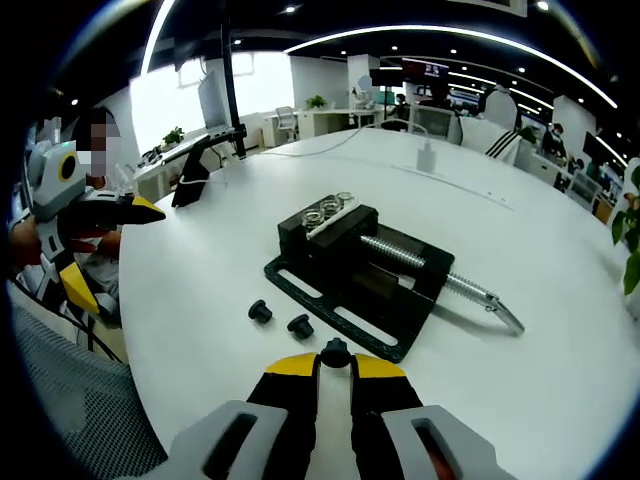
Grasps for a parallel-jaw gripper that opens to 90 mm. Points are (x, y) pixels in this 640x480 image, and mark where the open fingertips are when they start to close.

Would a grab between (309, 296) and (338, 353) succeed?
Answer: No

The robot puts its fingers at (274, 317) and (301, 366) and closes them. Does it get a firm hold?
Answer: No

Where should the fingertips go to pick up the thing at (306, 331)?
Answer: [[291, 315], [316, 350]]

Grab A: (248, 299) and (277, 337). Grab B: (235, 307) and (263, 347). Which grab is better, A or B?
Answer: A

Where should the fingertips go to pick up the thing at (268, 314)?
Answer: [[252, 301], [276, 331]]

